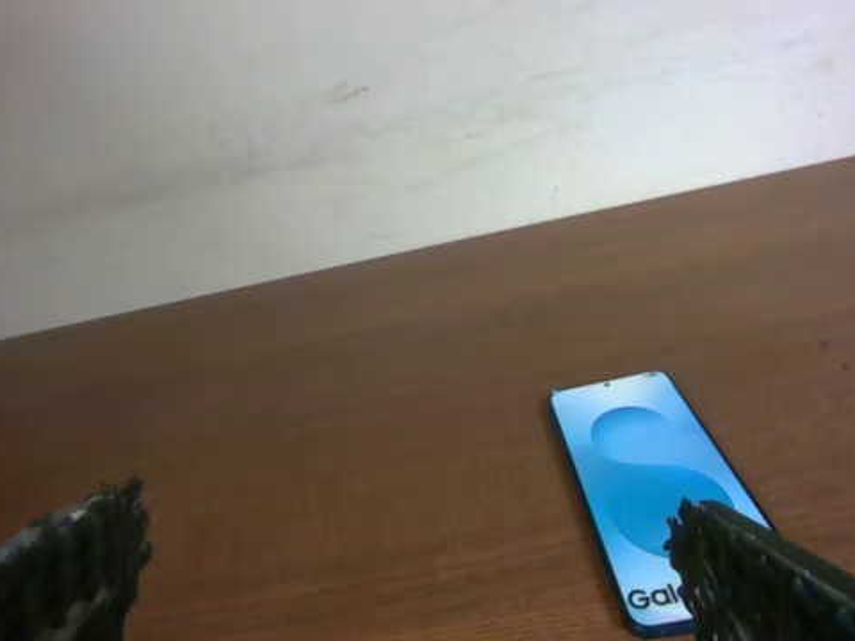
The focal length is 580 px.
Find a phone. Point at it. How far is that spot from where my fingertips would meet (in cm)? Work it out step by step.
Where the fingertips would meet: at (414, 526), depth ≈ 9.5 cm
Phone: at (651, 463), depth ≈ 29.8 cm
Forward = object depth - fingertip depth = 29.8 - 9.5 = 20.3 cm
Right of the fingertips ≈ 12.0 cm
Down from the fingertips ≈ 4.0 cm
Distance = sqrt(forward^2 + right^2 + down^2) = sqrt(20.3^2 + 12.0^2 + 4.0^2) = 23.9 cm
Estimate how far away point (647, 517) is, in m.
0.274
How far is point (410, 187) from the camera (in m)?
0.590
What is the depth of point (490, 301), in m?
0.494
